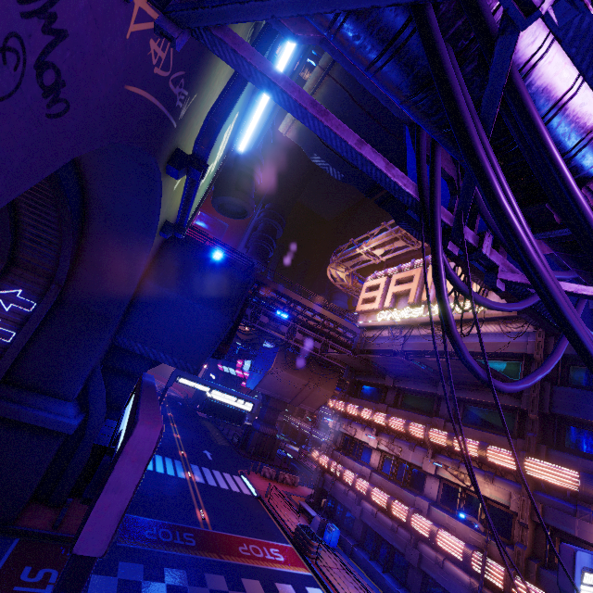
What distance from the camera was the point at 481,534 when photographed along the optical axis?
1443 cm

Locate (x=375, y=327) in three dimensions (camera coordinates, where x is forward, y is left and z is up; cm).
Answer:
(2761, -738, -289)

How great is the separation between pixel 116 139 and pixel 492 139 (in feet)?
15.2

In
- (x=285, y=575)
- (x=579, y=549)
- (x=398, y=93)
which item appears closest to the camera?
(x=398, y=93)

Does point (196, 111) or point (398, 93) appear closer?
point (398, 93)

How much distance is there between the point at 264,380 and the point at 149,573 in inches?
1068

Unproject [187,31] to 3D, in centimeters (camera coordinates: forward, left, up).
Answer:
(281, 103, 250)

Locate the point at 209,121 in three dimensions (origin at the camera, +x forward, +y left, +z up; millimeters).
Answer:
(7023, 2052, 4137)

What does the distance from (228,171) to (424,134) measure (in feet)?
51.6

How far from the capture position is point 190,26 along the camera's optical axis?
8.66 ft

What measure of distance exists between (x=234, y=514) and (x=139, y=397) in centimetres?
2099

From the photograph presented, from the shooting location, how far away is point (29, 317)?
12.7m

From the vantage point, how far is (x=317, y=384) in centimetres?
4034

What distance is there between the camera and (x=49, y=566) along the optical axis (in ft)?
34.2

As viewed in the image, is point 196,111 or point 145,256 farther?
point 145,256

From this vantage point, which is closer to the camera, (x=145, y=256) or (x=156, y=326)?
(x=145, y=256)

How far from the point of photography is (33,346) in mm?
12656

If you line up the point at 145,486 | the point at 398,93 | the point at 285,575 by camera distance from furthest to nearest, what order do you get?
1. the point at 145,486
2. the point at 285,575
3. the point at 398,93

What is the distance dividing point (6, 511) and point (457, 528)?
2015cm

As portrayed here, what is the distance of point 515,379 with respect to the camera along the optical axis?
1691cm

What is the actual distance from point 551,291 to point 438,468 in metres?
19.4

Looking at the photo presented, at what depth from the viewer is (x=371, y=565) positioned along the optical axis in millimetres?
18328

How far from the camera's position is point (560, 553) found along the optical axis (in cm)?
604
